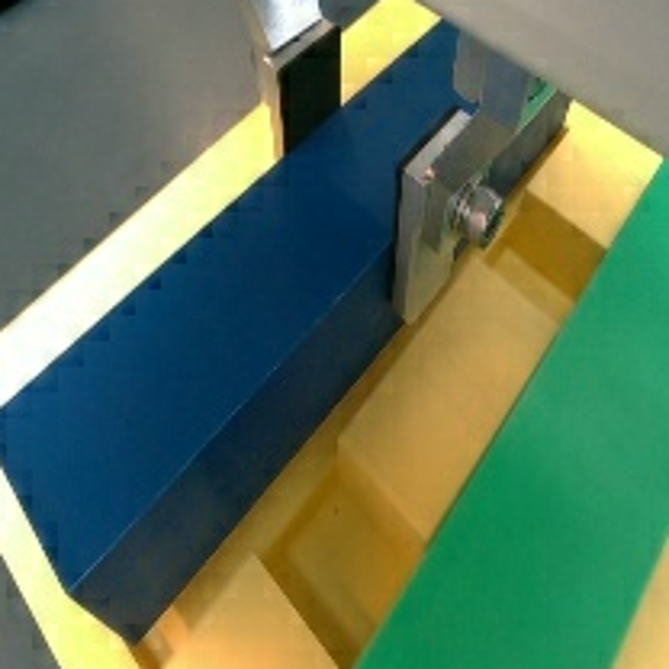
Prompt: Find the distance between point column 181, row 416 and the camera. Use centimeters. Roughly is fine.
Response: Depth: 10 cm.

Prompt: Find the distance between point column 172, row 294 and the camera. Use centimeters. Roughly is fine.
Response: Depth: 12 cm.

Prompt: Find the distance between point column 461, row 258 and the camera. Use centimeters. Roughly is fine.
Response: Depth: 17 cm.

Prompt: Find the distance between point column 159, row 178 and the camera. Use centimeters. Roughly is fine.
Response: Depth: 26 cm.

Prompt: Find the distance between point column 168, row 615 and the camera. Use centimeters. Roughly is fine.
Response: Depth: 13 cm.

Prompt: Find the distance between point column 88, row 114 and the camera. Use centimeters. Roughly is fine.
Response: Depth: 28 cm.

